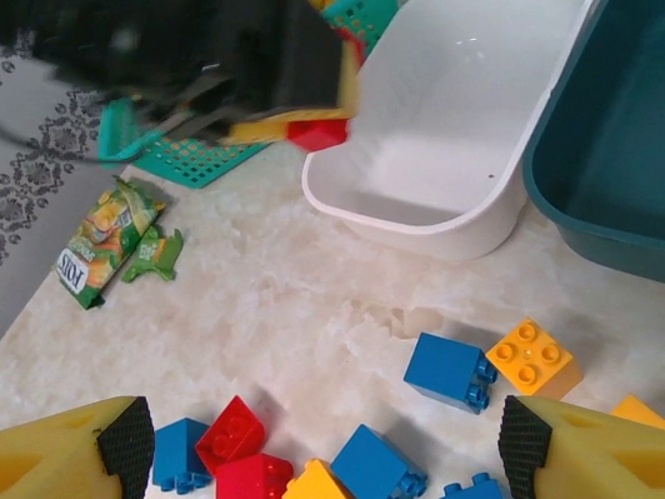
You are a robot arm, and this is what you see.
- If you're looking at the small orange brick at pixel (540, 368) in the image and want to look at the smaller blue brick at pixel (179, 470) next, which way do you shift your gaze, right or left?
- left
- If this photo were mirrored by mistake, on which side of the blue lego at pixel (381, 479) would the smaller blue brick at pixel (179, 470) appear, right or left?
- right
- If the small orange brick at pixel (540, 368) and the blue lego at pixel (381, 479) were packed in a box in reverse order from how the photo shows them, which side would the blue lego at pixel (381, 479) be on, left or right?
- right
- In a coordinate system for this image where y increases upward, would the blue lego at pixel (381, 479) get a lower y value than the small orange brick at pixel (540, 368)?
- yes
